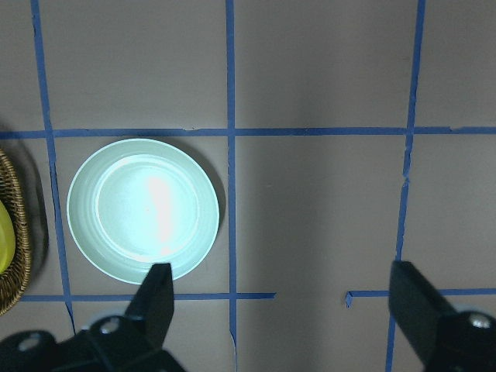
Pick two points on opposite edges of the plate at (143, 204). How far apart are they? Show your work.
Actual span ≈ 19.8 cm
Opposite edges: (68, 219), (217, 200)
Apparent span = sqrt((217 - 68)^2 + (219 - 200)^2) = 150 px
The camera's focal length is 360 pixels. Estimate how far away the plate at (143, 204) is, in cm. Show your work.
Depth = focal length * actual span / apparent span = 360 * 19.8 / 150 = 47.5 cm
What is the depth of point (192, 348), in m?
0.548
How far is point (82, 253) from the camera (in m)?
0.511
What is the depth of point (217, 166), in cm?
49.0
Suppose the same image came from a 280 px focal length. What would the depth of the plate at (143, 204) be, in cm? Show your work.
Depth = focal length * actual span / apparent span = 280 * 19.8 / 150 = 37.0 cm
